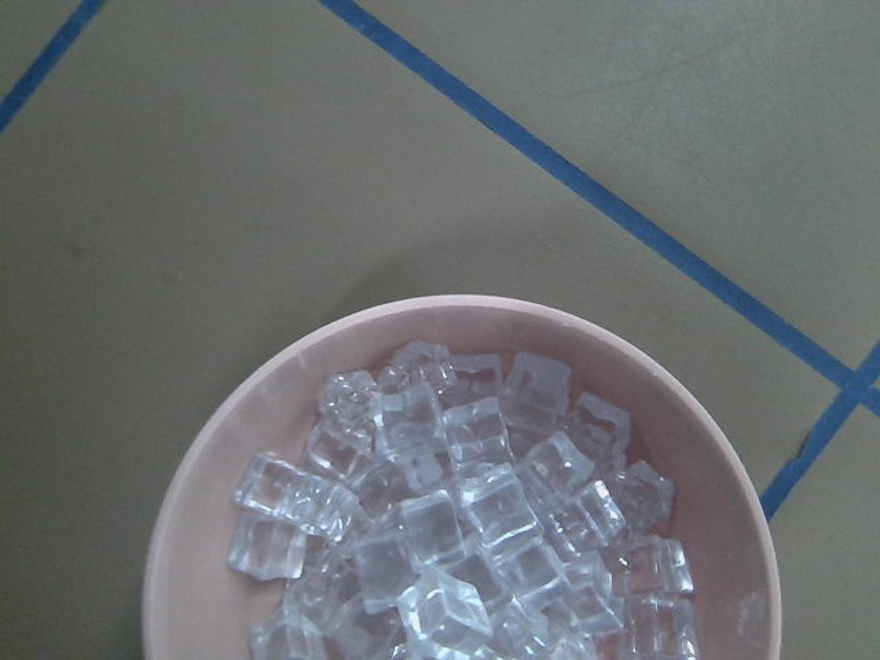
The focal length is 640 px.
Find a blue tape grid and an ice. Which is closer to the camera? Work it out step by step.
Blue tape grid: at (854, 384), depth ≈ 29.8 cm
Ice: at (267, 550), depth ≈ 25.1 cm
Comparison: 25.1 < 29.8
Closer to the camera: ice
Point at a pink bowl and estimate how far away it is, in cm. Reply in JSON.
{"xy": [202, 605], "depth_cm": 23.4}
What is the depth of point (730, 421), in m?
0.298
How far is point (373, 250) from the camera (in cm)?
30.5
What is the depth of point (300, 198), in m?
0.307
